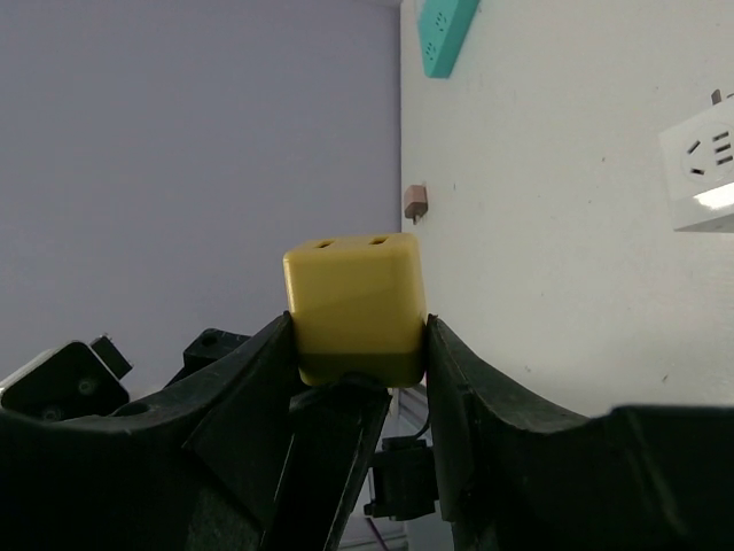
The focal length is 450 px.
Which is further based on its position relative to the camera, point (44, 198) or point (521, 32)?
point (44, 198)

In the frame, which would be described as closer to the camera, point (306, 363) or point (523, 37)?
point (306, 363)

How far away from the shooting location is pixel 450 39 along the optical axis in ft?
1.980

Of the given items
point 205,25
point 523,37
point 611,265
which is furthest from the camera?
point 205,25

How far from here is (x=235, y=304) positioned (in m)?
0.775

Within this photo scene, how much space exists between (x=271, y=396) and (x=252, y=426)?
0.016m

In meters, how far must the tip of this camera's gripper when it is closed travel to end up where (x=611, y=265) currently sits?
0.297

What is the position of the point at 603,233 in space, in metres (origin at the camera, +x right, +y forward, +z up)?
(0.191, 0.376, 0.033)

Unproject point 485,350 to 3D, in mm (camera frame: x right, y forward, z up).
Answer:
(137, 564, -97)

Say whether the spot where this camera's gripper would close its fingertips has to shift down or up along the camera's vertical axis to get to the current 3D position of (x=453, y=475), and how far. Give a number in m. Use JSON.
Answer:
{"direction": "down", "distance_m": 0.021}

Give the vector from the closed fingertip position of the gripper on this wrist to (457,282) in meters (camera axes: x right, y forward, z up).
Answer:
(0.119, 0.489, 0.005)

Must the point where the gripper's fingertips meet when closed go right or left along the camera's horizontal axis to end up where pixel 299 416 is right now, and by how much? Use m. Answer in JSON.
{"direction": "left", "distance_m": 0.019}

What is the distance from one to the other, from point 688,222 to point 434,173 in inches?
19.43

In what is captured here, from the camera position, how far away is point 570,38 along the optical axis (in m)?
0.413

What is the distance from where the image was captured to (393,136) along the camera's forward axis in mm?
863

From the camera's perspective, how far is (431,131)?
722 millimetres

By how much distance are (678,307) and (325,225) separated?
60.5 centimetres

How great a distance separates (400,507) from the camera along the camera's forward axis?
1.616 feet

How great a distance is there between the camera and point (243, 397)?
0.092 metres

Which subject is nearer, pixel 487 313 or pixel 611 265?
pixel 611 265

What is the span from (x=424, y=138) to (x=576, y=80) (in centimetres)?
36.1

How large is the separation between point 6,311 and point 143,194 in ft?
0.877

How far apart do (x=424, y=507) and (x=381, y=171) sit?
0.578 meters

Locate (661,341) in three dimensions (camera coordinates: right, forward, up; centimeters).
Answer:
(20.7, 32.4, -4.9)

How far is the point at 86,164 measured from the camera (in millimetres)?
713

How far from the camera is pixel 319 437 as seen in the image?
0.140 metres

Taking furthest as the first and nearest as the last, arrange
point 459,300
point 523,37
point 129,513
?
1. point 459,300
2. point 523,37
3. point 129,513
